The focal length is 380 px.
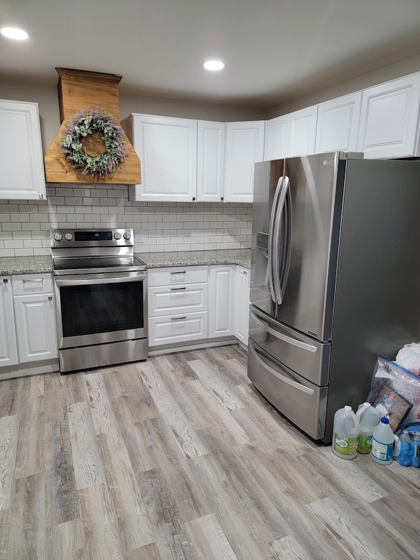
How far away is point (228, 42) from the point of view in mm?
2336

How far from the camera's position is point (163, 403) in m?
2.81

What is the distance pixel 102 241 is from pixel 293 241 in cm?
207

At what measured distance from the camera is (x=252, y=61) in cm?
265

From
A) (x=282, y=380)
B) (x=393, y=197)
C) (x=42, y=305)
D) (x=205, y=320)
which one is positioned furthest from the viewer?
(x=205, y=320)

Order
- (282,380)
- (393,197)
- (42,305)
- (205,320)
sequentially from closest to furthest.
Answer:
(393,197) → (282,380) → (42,305) → (205,320)

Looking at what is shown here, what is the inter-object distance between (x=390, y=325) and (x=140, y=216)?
8.34 ft

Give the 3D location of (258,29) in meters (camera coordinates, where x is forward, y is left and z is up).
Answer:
(2.15, -0.28, 1.44)

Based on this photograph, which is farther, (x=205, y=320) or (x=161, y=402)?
(x=205, y=320)

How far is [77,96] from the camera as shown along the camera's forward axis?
3020mm

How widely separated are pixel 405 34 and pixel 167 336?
290 centimetres

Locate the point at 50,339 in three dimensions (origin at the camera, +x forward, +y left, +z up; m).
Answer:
(3.19, 1.35, -0.50)

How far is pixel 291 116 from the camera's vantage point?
3.20 meters

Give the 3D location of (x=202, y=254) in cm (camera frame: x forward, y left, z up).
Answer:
(397, 8, 27)

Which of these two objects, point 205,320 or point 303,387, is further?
point 205,320

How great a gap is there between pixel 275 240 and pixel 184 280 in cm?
137

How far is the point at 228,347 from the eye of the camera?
3924mm

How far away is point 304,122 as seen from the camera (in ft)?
9.96

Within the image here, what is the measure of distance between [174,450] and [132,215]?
2344 millimetres

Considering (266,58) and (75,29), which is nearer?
(75,29)

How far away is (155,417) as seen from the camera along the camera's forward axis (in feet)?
8.60

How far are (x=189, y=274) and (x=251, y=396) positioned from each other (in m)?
1.27

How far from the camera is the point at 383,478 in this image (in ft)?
6.77
